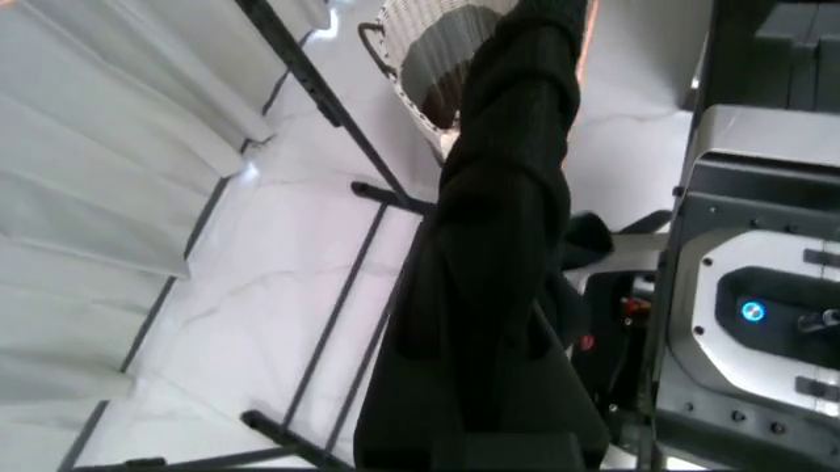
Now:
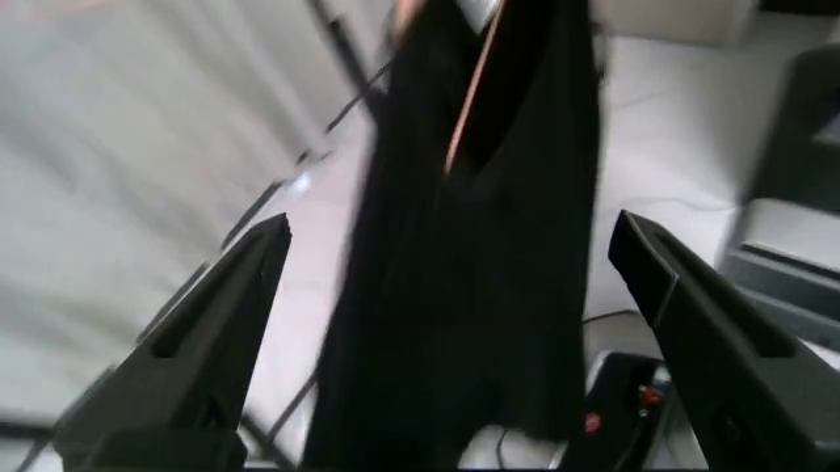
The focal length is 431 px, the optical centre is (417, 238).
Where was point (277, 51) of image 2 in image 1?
[190, 38]
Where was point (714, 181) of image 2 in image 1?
[655, 89]
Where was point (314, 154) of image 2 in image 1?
[256, 139]
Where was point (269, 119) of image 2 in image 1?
[201, 113]
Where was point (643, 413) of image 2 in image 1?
[628, 322]
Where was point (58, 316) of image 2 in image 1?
[30, 366]
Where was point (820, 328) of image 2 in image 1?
[783, 215]
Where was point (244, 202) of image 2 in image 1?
[196, 204]
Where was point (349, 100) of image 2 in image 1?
[279, 77]
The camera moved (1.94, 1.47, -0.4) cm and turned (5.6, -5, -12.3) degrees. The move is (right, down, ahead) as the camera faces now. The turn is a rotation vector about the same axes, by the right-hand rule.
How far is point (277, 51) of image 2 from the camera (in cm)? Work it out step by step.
Same point in image 1: (190, 38)
Lens distortion: small
Without the rotation = (190, 38) rotated by (-5.6, 5, 12.3) degrees = (283, 57)
Shift in x = 283 − 277 = 6 px, too small to triangulate
Depth by eye ≈ 133.8 cm
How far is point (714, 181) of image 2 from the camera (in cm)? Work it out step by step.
Same point in image 1: (655, 89)
Lens distortion: small
Without the rotation = (655, 89) rotated by (-5.6, 5, 12.3) degrees = (723, 187)
Shift in x = 723 − 714 = 9 px, too small to triangulate
Depth by eye ≈ 115.1 cm
